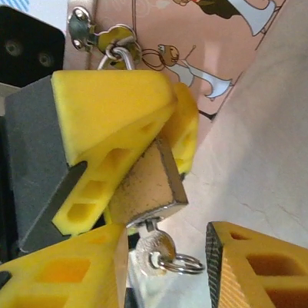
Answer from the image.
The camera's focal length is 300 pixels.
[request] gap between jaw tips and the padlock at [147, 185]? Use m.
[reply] 0.017 m
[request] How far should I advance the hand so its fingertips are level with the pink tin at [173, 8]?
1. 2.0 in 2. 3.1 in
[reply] 1. 2.0 in
